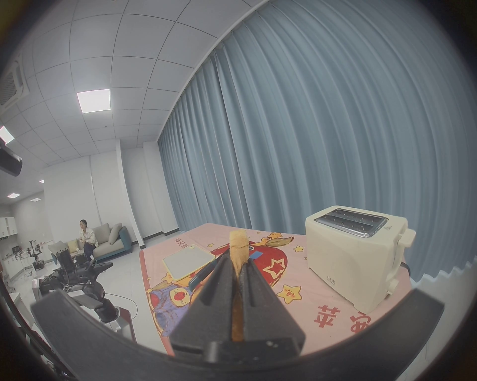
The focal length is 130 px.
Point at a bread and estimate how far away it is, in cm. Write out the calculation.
Position in the image: (239, 246)
Opposite edges: (229, 253), (249, 253)
Size in pixels = 249 - 229 = 20 px
True size ≈ 1.3 cm
Depth = focal length · true size / size in pixels = 130 · 1.3 / 20 = 8.4 cm
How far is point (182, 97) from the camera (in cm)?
193.8
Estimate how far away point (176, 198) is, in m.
3.048
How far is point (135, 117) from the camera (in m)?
2.055
